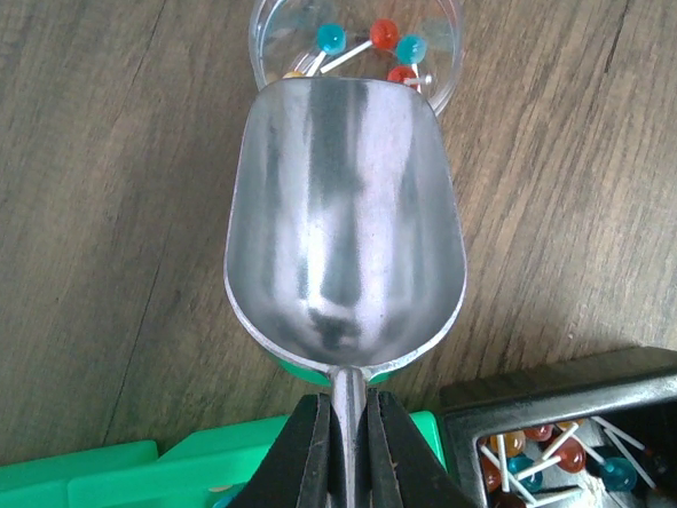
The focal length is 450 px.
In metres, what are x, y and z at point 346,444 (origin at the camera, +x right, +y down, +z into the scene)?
(0.001, 0.034, 0.079)

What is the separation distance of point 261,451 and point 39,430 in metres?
0.16

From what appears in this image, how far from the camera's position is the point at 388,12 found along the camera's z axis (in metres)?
0.23

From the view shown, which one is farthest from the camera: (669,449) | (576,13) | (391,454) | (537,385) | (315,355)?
(576,13)

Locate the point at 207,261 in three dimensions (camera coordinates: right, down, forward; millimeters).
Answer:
(-66, 4, 229)

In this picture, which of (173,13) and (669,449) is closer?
(669,449)

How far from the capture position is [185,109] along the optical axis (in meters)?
0.24

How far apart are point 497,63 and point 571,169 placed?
2.57 inches

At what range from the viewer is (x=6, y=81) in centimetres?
24.7

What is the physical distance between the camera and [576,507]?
7.99 inches

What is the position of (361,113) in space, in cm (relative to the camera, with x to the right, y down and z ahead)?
(0.6, -3.6, 11.4)

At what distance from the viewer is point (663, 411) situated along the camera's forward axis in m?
0.20

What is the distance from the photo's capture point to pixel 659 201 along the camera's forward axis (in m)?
0.21

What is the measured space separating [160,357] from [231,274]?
144mm

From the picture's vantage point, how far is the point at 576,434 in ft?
0.68

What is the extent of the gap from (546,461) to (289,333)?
155 mm

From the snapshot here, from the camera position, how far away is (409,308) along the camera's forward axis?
100 millimetres

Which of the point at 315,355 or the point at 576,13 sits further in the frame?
the point at 576,13

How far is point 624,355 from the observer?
19.1 cm

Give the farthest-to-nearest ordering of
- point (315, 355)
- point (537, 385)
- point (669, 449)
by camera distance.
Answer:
point (669, 449), point (537, 385), point (315, 355)

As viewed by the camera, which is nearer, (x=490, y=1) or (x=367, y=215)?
(x=367, y=215)

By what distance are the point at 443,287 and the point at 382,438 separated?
0.138ft

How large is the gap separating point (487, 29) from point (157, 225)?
0.648 feet
